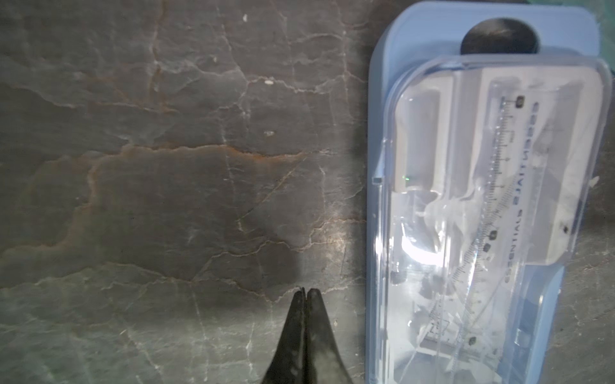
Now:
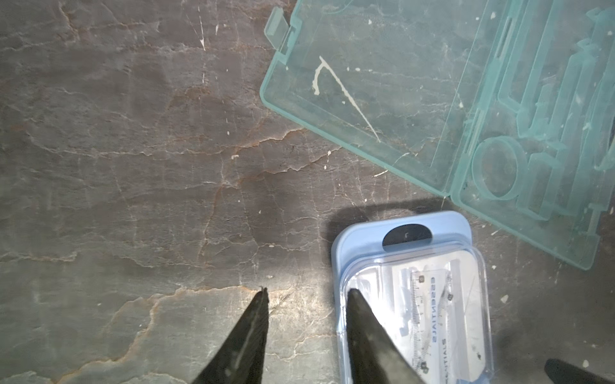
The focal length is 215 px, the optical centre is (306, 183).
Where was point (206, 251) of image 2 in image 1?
[161, 85]
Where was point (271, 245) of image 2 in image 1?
[268, 80]
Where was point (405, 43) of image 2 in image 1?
out of view
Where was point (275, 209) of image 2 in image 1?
[272, 13]
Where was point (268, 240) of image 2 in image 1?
[263, 72]
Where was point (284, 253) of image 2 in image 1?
[291, 96]
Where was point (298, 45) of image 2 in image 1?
out of view
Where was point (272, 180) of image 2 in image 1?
out of view
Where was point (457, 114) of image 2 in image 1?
out of view
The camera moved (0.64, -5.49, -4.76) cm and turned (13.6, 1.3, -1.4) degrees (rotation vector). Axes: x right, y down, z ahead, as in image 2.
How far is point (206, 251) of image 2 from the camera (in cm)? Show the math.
Same point in image 1: (161, 85)
Lens distortion: small
Corrected for the turn = (161, 85) rotated by (-13.6, -1.3, 1.4) degrees = (167, 137)
Parallax in y = 137 - 251 = -114 px
Pixels from centre = 137 - 183 = -46 px
Depth = (focal length · move down - pixels from centre · move ahead) / parallax = (215 · (-5.49) - (-46) · (-4.76)) / (-114) = (-1180.35 - 218.96) / (-114) = -1399.31 / (-114) = 12.3 cm
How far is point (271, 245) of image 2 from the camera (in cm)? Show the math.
Same point in image 1: (268, 80)
Lens distortion: small, but non-square pixels can throw off triangulation
Estimated depth ≈ 13.9 cm
